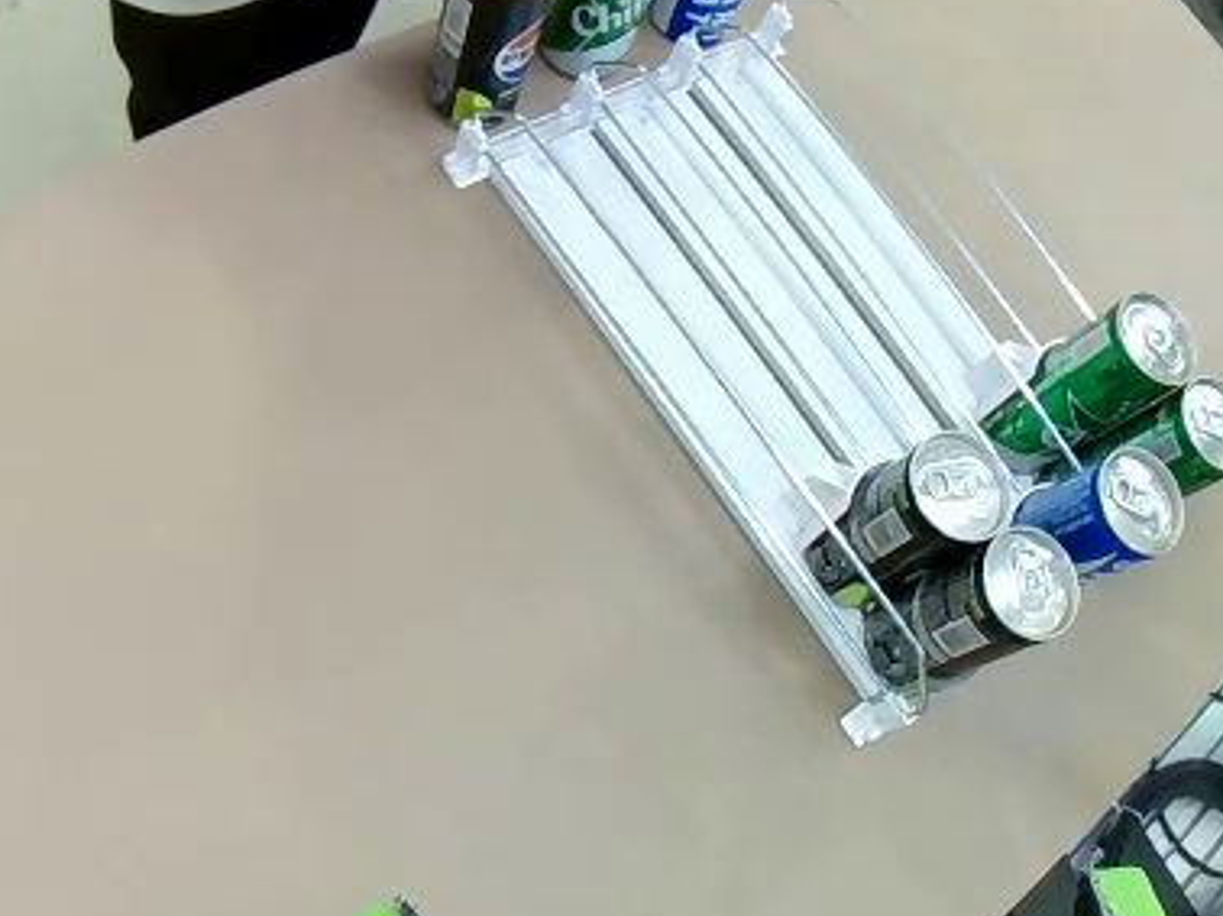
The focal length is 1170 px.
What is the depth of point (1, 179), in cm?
138.9
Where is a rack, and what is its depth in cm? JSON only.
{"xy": [774, 302], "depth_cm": 63.6}
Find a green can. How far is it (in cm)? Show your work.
Pixel: (1098, 380)
Edge pixels: (1063, 339), (1120, 426)
Apparent size = √((1120 - 1063)² + (426 - 339)²) = 104 px
Real size ≈ 5.4 cm
Distance = focal length · real size / apparent size = 1170 · 5.4 / 104 = 60.8 cm
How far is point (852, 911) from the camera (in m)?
0.566
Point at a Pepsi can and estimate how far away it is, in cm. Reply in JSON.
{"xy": [1111, 513], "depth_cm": 50.1}
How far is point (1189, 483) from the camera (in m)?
0.550
